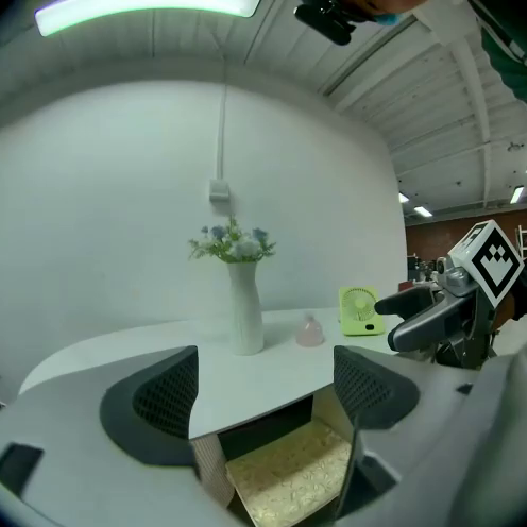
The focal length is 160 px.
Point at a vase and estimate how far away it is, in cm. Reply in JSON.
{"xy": [244, 309], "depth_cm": 37.2}
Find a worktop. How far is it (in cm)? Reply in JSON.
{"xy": [141, 339], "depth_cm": 42.6}
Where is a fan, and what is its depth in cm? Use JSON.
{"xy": [358, 311], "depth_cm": 45.3}
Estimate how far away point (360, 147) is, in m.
1.202
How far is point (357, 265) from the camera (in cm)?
109.6
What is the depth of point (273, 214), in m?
0.815
